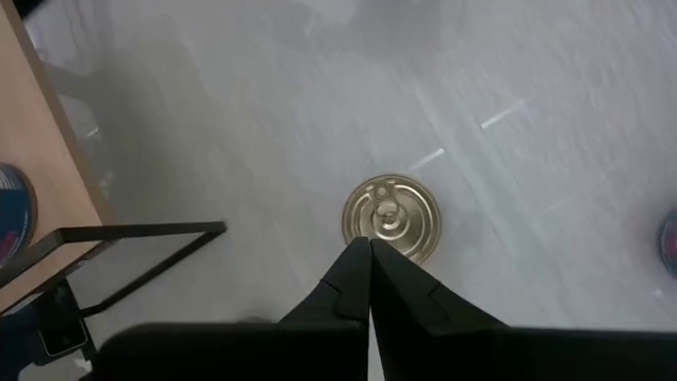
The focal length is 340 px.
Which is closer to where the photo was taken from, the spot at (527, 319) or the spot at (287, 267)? The spot at (527, 319).
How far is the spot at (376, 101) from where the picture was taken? 13.6 in.
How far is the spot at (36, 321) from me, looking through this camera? 14.6 in.
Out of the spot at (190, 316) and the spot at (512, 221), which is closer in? The spot at (512, 221).
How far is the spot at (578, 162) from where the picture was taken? 11.7 in.
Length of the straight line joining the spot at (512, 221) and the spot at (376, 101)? 6.8 in.
